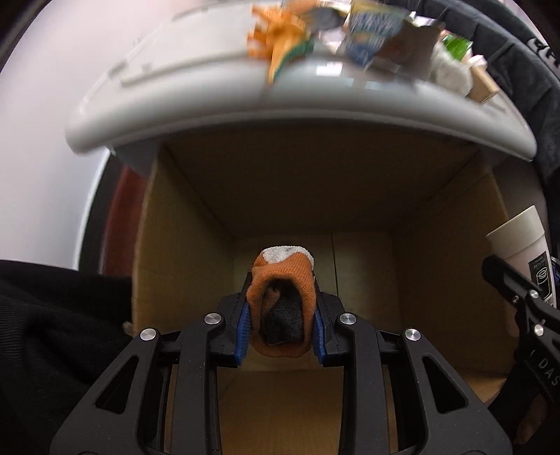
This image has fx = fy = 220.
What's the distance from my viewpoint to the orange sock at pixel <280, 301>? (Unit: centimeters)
9.3
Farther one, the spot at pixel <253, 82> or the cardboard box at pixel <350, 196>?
cardboard box at pixel <350, 196>
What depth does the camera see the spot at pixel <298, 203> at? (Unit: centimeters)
29.5
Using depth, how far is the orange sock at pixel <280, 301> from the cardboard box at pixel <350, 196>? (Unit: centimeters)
22.1
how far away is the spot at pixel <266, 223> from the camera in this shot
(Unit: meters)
0.367
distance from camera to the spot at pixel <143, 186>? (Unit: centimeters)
51.6
